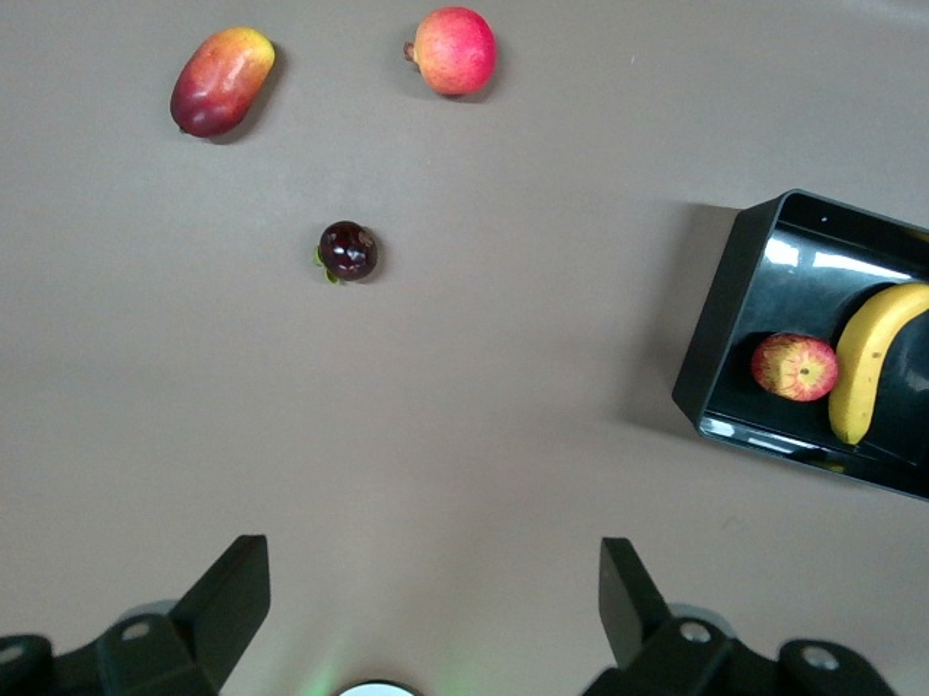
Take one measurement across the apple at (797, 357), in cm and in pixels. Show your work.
Physical span: about 6.7 cm
Edges: (784, 398), (805, 335)
Apparent span = sqrt((805 - 784)^2 + (398 - 335)^2) = 66 px
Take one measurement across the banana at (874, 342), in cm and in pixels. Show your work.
Physical span: about 16.8 cm
Edges: (831, 427), (904, 284)
Apparent span = sqrt((904 - 831)^2 + (427 - 284)^2) = 161 px
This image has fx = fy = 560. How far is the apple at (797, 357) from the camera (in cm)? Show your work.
Depth = focal length * physical span / apparent span = 560 * 6.7 / 66 = 56.8 cm
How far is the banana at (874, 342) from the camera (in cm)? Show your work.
Depth = focal length * physical span / apparent span = 560 * 16.8 / 161 = 58.4 cm
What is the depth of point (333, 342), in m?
0.63
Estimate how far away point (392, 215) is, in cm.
60.4
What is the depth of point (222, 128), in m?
0.56
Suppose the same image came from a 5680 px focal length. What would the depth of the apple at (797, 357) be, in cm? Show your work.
Depth = focal length * physical span / apparent span = 5680 * 6.7 / 66 = 576.6 cm
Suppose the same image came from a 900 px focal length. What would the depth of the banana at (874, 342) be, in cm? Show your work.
Depth = focal length * physical span / apparent span = 900 * 16.8 / 161 = 93.9 cm
